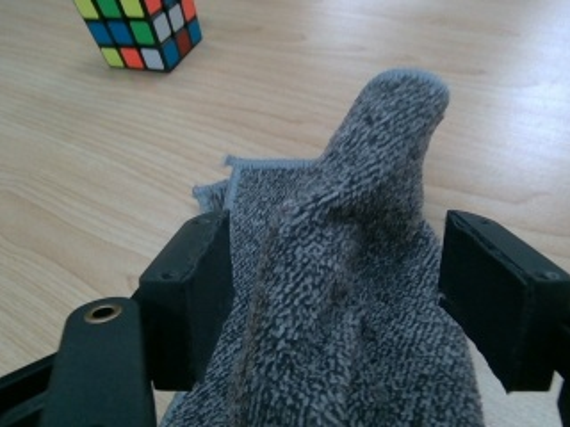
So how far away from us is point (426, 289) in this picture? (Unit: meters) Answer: Around 0.124 m.
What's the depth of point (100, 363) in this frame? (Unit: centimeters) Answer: Around 5.5 cm.
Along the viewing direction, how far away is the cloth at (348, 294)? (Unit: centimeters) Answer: Around 12.4 cm.
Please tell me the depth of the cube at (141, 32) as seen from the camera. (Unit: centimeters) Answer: Around 26.6 cm.
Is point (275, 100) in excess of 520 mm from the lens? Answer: No.
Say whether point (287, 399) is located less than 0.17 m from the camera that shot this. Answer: Yes.
